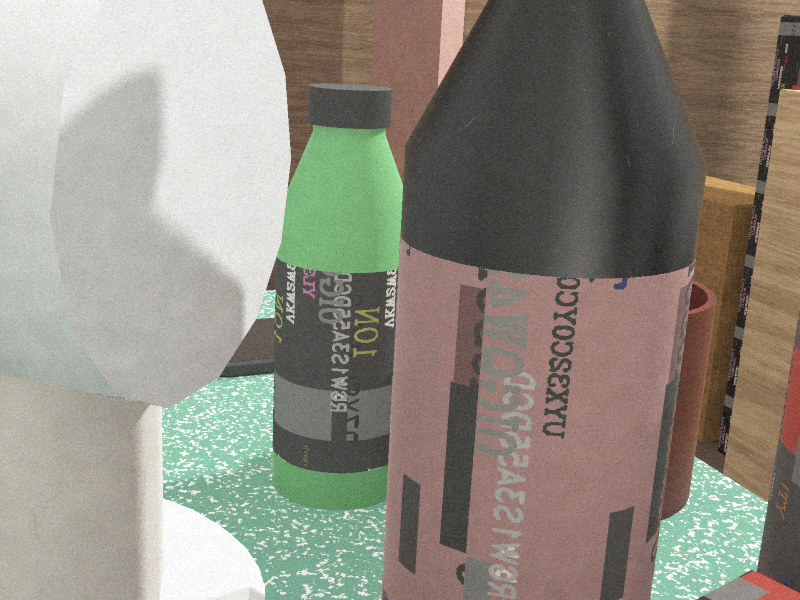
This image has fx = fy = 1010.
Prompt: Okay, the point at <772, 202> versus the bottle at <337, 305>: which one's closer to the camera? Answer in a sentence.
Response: Measured from the camera, the closer of the point at <772, 202> and the bottle at <337, 305> is the bottle at <337, 305>.

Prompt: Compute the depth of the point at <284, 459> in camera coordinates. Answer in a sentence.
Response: The estimated depth of the point at <284, 459> from the camera is 0.380 m.

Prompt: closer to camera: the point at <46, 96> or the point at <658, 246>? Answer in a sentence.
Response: Between the point at <46, 96> and the point at <658, 246>, the lens is nearest to the point at <46, 96>.

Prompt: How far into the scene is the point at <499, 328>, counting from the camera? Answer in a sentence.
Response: The estimated depth of the point at <499, 328> from the camera is 0.214 m.

